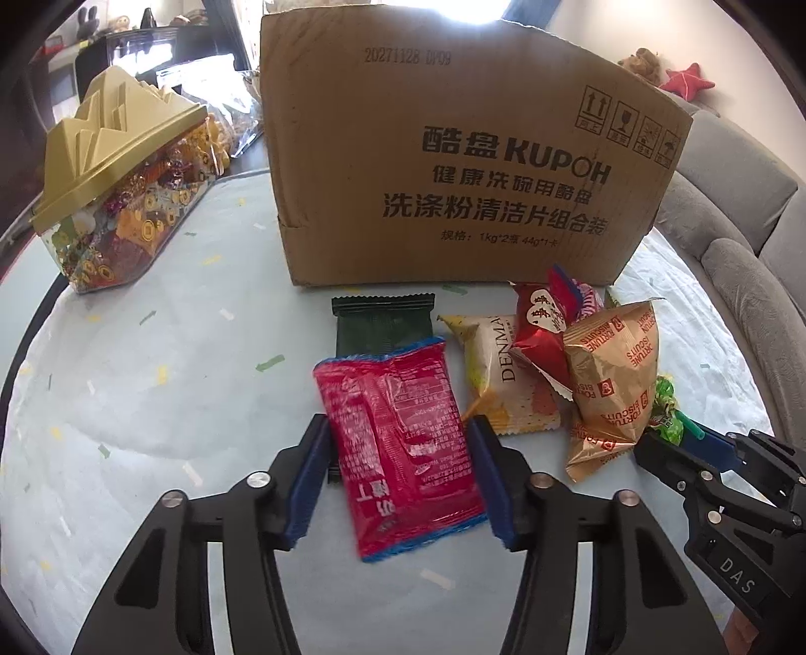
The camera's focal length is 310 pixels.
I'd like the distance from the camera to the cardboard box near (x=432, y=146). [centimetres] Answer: 11.1 centimetres
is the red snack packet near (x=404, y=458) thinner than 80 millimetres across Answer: Yes
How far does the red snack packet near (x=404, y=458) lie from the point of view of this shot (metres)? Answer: 0.105 metres
